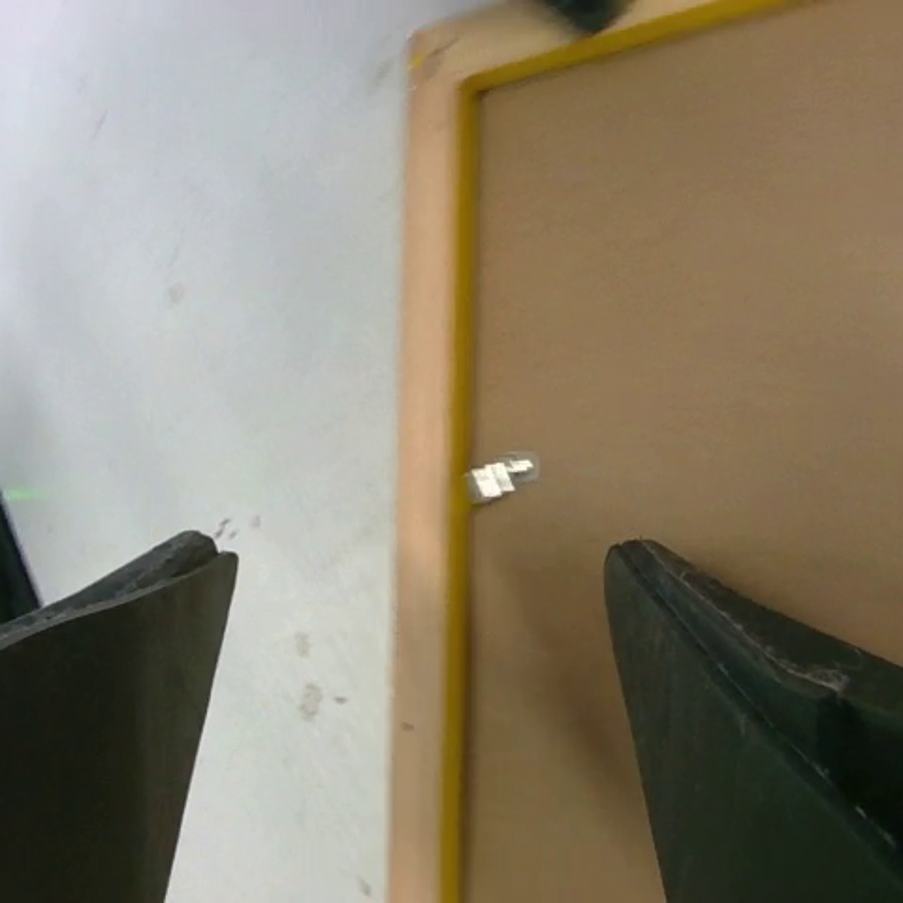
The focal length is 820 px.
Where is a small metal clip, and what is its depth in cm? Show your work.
Pixel: (510, 471)
Endpoints: (468, 491), (537, 461)
Size in pixels = √((537 - 468)² + (491 - 461)²) = 75 px
Real size ≈ 1.8 cm
Distance = focal length · real size / size in pixels = 820 · 1.8 / 75 = 19.7 cm
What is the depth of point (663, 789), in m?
0.119
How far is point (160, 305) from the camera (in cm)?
28.6
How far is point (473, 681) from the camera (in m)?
0.193
